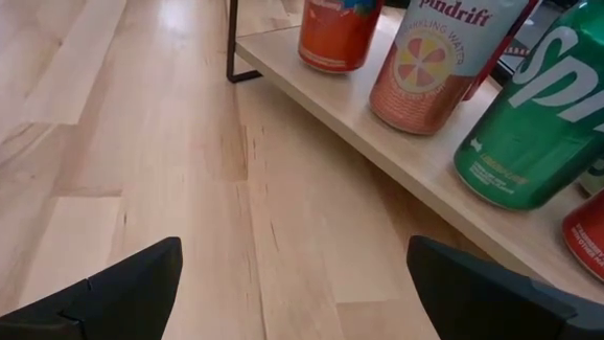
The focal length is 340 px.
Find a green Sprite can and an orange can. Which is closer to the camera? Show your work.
Green Sprite can: pixel (536, 115), depth: about 18.7 cm
Orange can: pixel (338, 30), depth: about 29.0 cm
Depths: 18.7 < 29.0
Answer: green Sprite can
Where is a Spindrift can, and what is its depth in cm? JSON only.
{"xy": [437, 63], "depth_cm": 22.7}
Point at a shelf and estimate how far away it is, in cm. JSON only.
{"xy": [394, 157], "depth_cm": 25.2}
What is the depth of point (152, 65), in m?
0.360
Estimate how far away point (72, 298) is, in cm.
6.6
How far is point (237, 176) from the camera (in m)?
0.273
